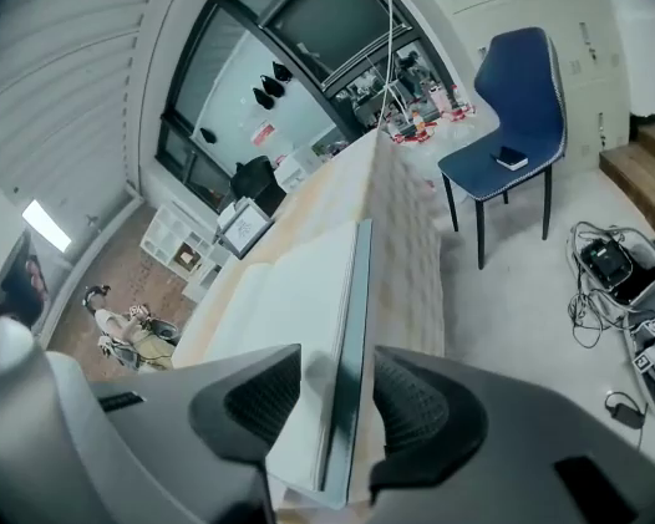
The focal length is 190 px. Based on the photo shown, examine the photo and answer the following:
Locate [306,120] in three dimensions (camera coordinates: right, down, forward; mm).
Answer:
(-211, -1371, 1552)

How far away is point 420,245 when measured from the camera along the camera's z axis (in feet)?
1.232

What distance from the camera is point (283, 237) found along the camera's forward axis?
0.377 metres

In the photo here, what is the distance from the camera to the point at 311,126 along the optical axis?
159.5 cm

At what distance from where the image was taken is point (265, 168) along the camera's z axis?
1.082 m

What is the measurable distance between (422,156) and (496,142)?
1.395 feet

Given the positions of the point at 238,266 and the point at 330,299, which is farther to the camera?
the point at 238,266

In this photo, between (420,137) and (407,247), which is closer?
(407,247)

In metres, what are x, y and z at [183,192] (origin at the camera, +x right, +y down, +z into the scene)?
(-2.533, -1.198, 2.742)

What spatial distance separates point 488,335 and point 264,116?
186.6cm

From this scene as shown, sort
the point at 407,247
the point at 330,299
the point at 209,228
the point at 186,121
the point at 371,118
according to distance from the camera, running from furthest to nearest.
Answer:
the point at 209,228, the point at 186,121, the point at 371,118, the point at 407,247, the point at 330,299

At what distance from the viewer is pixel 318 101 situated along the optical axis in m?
1.282

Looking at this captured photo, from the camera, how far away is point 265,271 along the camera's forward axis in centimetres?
26.6

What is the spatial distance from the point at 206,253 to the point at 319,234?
374.4 cm

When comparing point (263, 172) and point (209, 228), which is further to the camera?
point (209, 228)

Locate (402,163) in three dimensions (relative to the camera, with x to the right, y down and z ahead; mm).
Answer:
(218, -287, 485)

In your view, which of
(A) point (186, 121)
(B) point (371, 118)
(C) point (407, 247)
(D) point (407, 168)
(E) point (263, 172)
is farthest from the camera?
(A) point (186, 121)

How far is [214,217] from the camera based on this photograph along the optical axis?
10.217ft

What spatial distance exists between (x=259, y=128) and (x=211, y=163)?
61.11 inches

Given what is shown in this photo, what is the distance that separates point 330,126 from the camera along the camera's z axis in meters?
1.551

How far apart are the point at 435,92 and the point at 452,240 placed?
37.67 inches

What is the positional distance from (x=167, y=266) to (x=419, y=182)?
430.9cm

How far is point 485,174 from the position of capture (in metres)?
0.503
